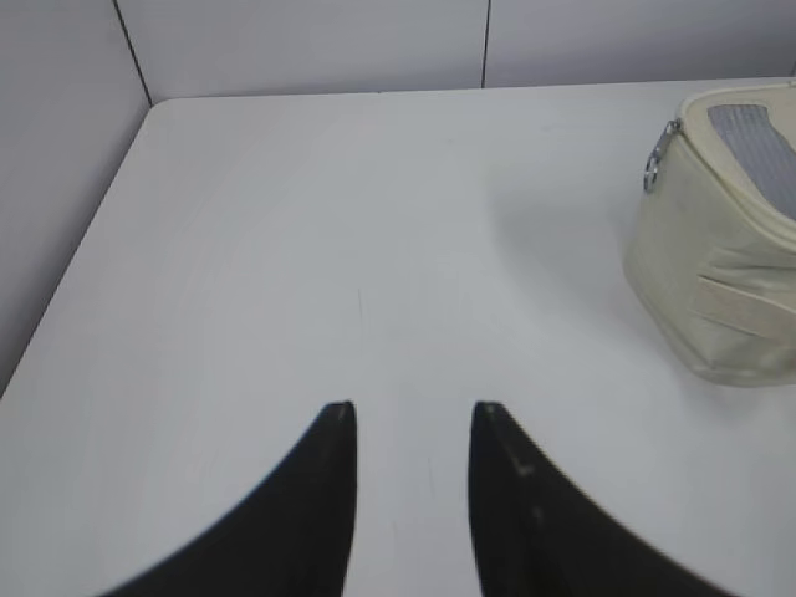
Determine the left-right offset of the bag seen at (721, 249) from the fingertips.
A. left: 178 mm
B. right: 178 mm
Answer: B
How far must the end effector move forward until its tips are level with the bag?
A. 804 mm
B. 232 mm
C. 432 mm
Answer: B
